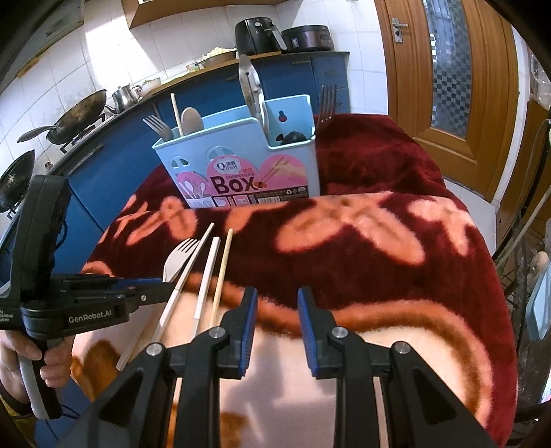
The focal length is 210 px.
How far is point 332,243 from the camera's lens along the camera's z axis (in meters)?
0.187

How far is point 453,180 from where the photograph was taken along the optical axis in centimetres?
100.1

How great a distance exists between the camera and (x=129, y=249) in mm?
255

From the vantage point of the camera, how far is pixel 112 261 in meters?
0.248

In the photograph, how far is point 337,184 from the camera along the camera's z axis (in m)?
0.270

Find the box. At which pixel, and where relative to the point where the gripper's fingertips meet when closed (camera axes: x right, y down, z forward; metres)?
(240, 165), offset (-0.039, -0.115, 0.085)

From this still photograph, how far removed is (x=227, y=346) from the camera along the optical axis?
0.074m

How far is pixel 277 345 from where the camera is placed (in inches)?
5.41

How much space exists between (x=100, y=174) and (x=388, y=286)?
0.781 meters

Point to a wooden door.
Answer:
(458, 86)

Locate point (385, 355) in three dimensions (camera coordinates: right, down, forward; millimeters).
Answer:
(44, 46, 67)

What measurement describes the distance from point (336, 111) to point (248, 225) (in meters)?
1.326

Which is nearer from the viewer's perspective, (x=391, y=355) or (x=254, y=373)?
(x=391, y=355)

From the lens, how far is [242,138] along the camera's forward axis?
0.189 m

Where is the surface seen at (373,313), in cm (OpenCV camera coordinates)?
(7.1, 5.4, 13.6)

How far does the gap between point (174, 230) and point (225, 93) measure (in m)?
0.692

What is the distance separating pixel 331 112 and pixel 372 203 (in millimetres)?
101

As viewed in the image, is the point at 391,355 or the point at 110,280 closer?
the point at 391,355

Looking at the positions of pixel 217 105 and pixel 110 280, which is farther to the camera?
pixel 217 105
